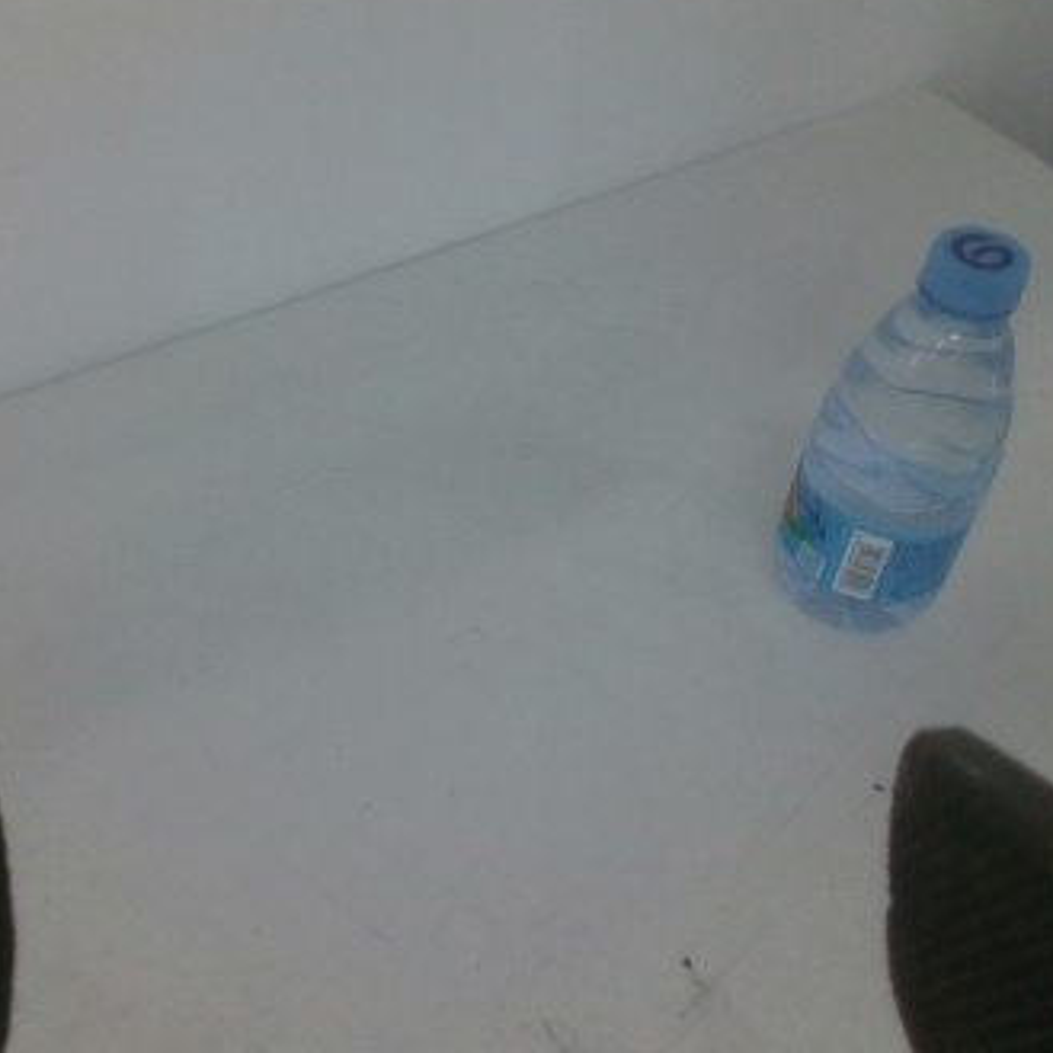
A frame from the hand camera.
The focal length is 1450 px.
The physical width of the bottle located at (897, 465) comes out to 61 millimeters.
